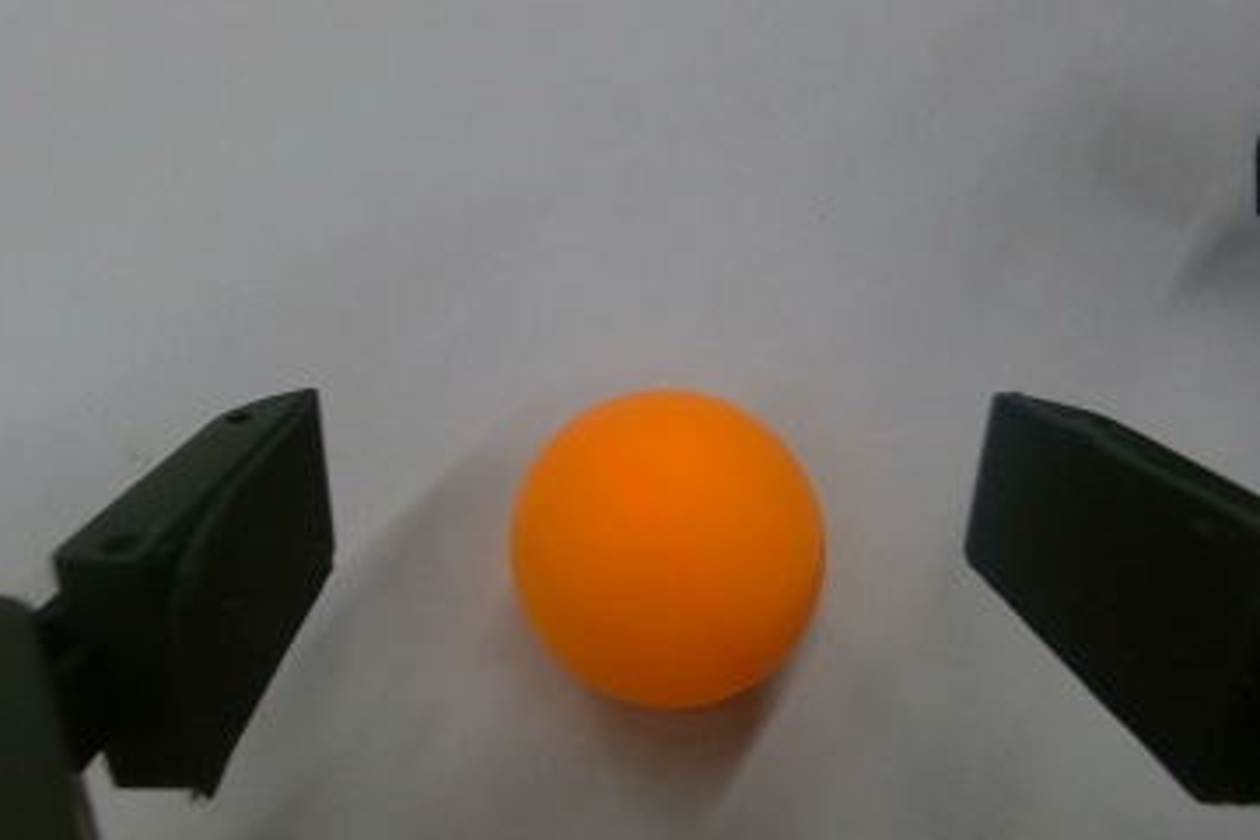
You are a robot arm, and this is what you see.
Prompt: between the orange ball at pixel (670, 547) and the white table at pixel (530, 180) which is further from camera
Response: white table

